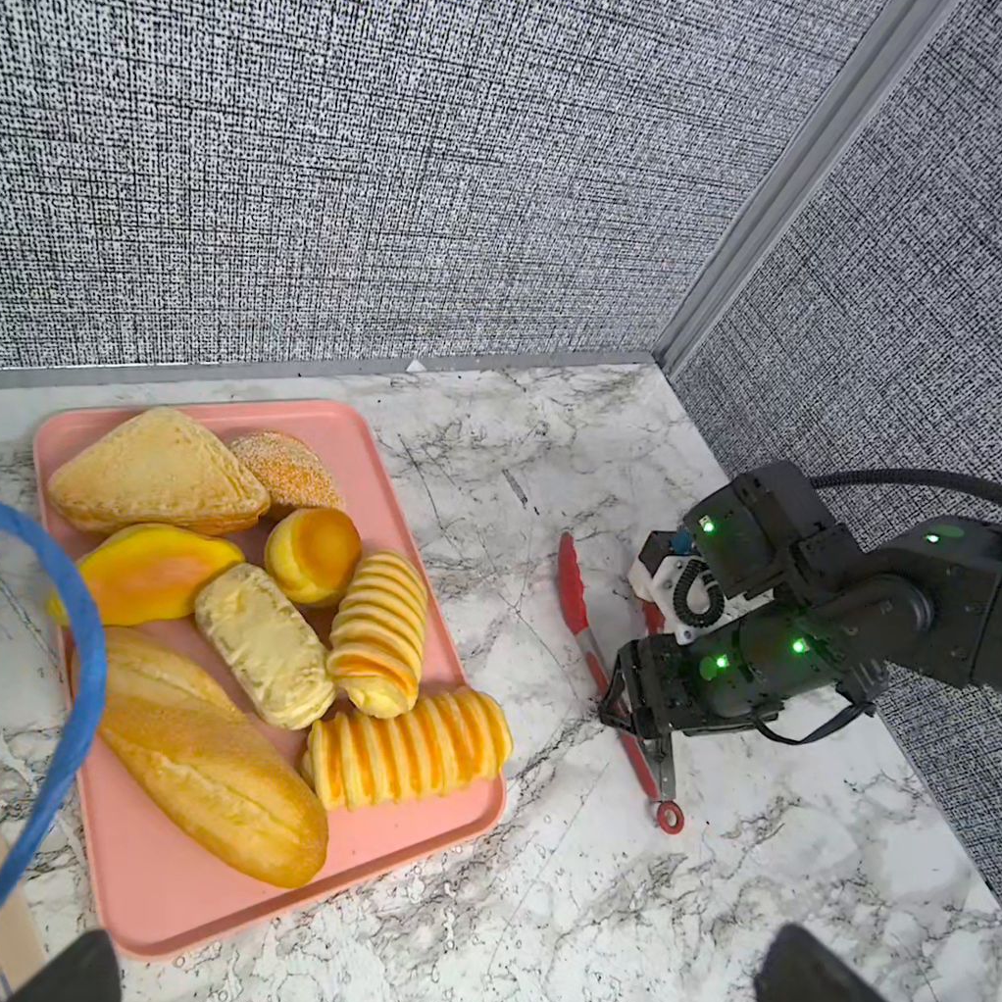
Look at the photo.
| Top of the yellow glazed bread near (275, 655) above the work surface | 2.6 inches. |
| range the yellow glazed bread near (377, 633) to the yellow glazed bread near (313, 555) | 2.9 inches. |
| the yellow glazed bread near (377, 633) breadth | 2.4 inches. |
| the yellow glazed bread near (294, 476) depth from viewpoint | 19.2 inches. |
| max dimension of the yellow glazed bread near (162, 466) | 5.0 inches. |
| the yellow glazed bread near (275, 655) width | 2.1 inches. |
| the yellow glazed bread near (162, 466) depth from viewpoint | 17.8 inches. |
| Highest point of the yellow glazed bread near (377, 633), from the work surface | 3.3 inches. |
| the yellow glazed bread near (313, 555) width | 2.6 inches. |
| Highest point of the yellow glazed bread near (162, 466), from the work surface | 2.6 inches. |
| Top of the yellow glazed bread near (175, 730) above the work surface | 2.2 inches. |
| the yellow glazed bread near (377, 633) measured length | 4.6 inches. |
